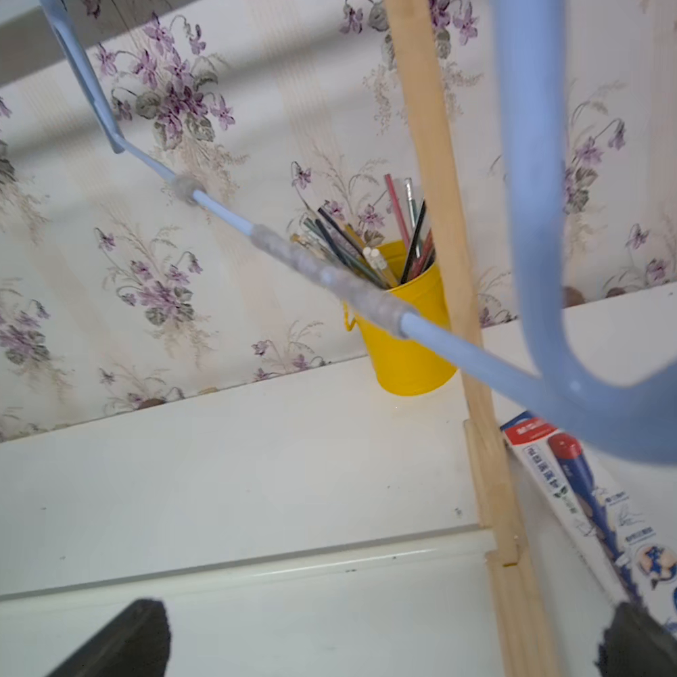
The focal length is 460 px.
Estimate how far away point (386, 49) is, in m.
0.396
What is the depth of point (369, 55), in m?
0.401
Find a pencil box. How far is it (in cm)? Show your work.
Position in the image: (634, 561)
Opposite edges: (590, 570), (647, 521)
Size in the image = sqrt((647 - 590)^2 + (570 - 521)^2) = 75 px
True size: about 4.8 cm
Depth = focal length * true size / size in the image = 460 * 4.8 / 75 = 29.4 cm
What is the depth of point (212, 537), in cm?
39.5
